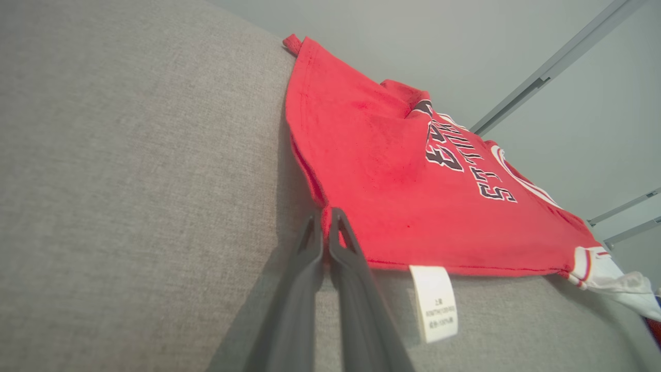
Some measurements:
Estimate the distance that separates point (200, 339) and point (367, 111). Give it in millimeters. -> I get 199 mm.
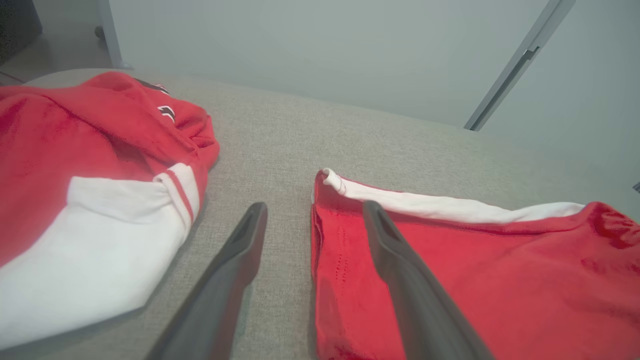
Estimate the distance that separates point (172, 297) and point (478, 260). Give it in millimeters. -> I get 195 mm.
